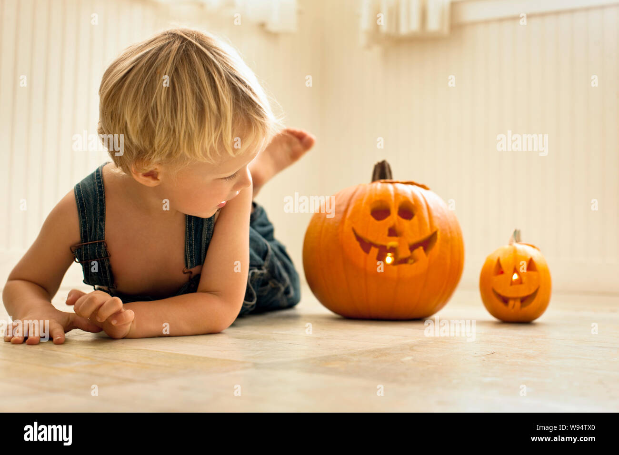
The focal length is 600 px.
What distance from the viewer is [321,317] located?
1.28m

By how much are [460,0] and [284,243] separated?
1.22 m

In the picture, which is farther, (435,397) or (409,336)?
(409,336)

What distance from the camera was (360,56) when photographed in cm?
258

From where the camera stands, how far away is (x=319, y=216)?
4.22 feet

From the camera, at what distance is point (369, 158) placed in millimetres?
2564

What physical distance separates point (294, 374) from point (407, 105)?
201 cm

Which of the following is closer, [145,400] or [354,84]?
[145,400]

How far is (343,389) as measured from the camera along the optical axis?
0.54m

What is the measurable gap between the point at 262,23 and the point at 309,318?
1.52m

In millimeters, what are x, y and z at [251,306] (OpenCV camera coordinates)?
(-116, 158, 1194)

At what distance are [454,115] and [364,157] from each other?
42cm

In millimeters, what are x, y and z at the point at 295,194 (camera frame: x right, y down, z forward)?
(-62, -145, 2629)

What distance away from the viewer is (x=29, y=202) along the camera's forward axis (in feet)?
5.74

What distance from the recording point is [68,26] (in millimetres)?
1784

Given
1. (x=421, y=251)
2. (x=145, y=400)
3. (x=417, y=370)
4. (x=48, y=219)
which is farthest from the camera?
(x=421, y=251)

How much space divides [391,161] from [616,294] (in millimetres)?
983

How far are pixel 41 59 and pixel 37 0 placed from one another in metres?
0.17

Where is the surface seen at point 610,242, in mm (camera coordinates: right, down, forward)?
(1048, 51, 2082)

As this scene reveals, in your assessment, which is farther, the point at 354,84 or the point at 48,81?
the point at 354,84

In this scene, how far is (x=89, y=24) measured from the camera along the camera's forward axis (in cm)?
183

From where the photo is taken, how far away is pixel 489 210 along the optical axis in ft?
7.47

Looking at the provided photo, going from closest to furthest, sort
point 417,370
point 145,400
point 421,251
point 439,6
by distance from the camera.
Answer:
point 145,400 → point 417,370 → point 421,251 → point 439,6
